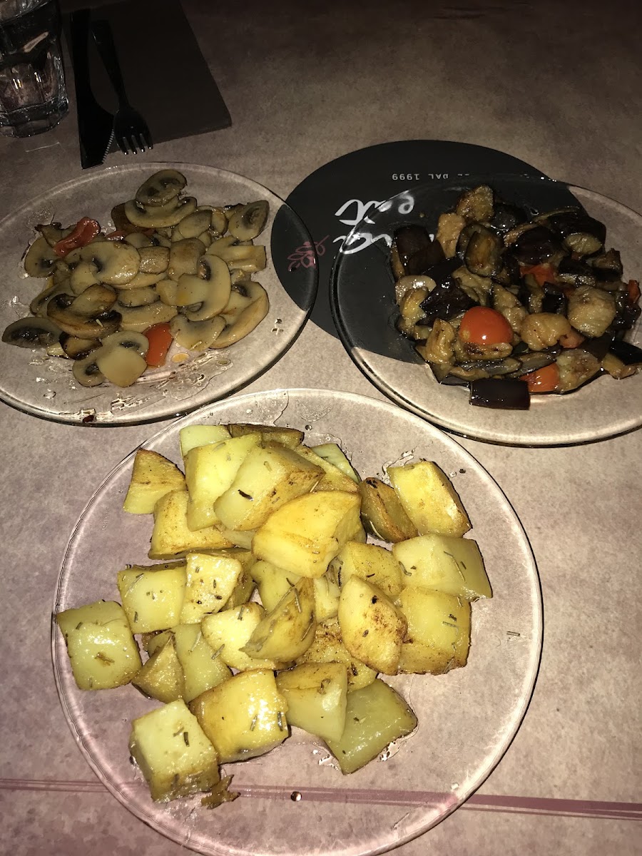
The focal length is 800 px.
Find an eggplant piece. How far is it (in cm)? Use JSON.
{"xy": [485, 368], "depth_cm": 41.7}
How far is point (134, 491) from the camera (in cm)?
37.6
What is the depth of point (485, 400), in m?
0.404
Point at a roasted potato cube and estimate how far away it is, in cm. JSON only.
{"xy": [309, 531], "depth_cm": 34.0}
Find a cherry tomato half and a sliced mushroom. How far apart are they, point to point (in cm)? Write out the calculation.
Cherry tomato half: pixel (484, 327), depth ~ 42.3 cm
Sliced mushroom: pixel (81, 321), depth ~ 43.4 cm
Gap in the image plane ~ 21.7 cm
Depth gap = 43.4 - 42.3 = 1.1 cm
Straight-line distance = sqrt(gap in the image plane**2 + depth gap**2) = sqrt(21.7**2 + 1.1**2) = 21.7 cm
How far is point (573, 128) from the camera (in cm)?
59.1
